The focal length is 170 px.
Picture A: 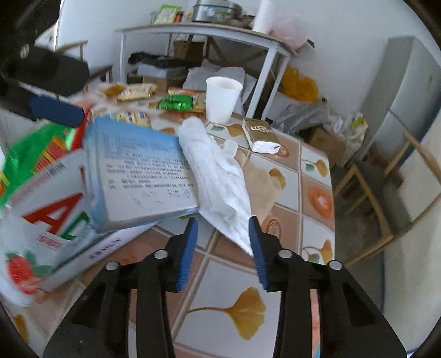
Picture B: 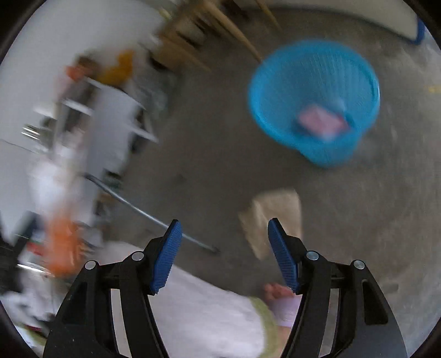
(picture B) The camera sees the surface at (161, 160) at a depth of 0.944m.
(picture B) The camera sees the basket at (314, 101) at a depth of 0.381m.
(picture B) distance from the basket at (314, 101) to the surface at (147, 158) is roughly 1.056m
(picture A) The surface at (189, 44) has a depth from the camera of 1.268m.
